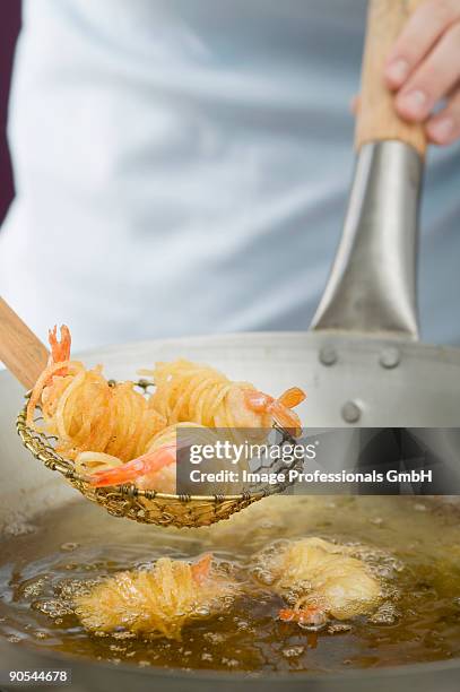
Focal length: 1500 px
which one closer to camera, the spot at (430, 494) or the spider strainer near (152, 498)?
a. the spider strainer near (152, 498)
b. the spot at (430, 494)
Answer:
a
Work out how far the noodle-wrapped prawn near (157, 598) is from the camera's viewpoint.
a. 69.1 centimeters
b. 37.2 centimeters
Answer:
a
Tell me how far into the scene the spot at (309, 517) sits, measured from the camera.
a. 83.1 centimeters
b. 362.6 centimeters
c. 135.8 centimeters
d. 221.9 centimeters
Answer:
a
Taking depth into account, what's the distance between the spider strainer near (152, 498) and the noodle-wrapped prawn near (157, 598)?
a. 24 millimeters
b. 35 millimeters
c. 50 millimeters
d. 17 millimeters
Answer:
c
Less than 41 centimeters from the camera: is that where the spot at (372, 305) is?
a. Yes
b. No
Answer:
b
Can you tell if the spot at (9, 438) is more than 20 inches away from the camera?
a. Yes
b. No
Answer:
a
